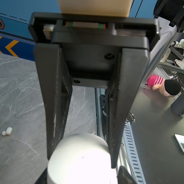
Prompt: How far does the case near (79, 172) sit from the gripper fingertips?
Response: 2.6 cm.

